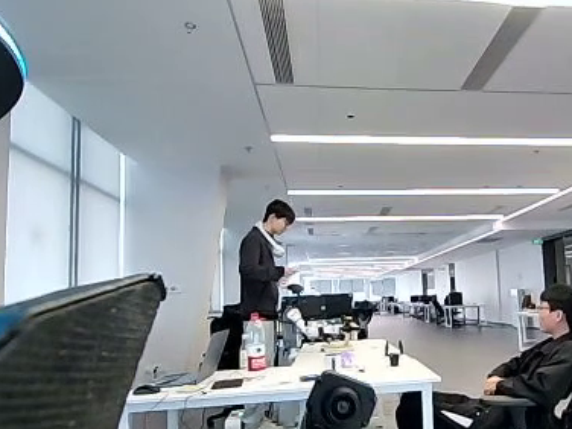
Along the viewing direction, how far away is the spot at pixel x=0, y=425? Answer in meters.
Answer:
0.061 m
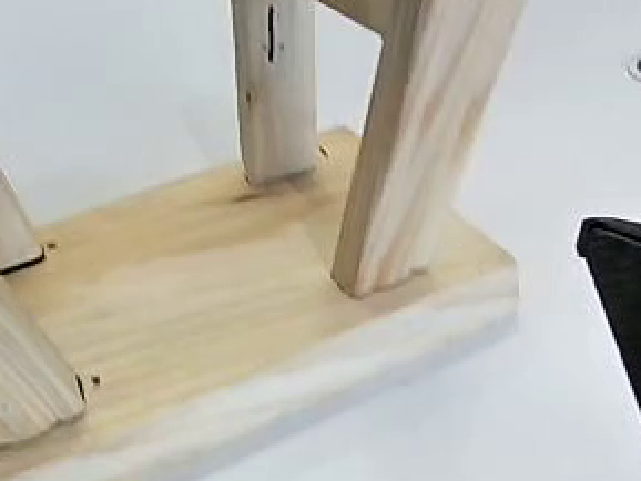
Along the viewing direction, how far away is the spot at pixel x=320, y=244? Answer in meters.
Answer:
0.285 m
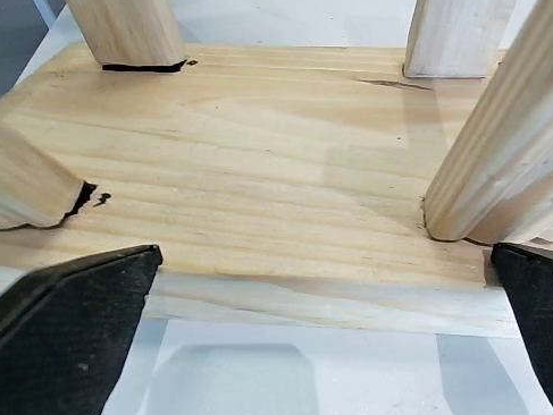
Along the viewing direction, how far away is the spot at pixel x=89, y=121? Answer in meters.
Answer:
0.149 m
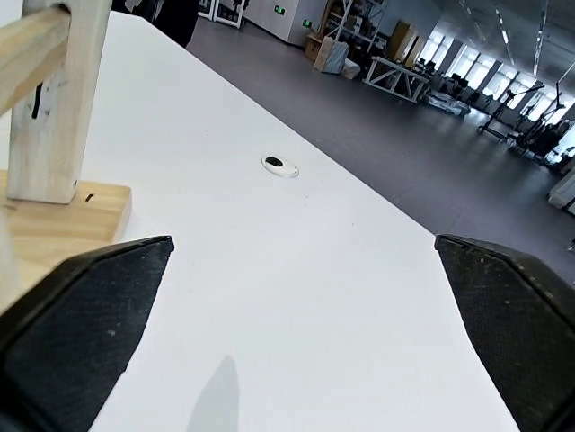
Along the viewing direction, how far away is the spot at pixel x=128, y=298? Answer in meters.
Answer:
0.073 m
